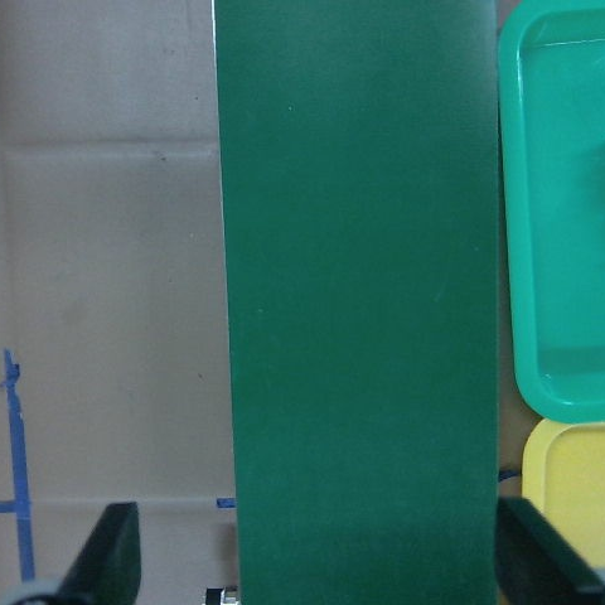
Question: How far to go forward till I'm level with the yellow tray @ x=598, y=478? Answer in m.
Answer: 0.229 meters.

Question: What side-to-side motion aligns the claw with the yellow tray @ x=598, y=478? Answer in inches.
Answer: Right: 8.3 inches.

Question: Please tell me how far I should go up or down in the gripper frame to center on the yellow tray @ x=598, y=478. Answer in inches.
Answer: Down: 3.3 inches.

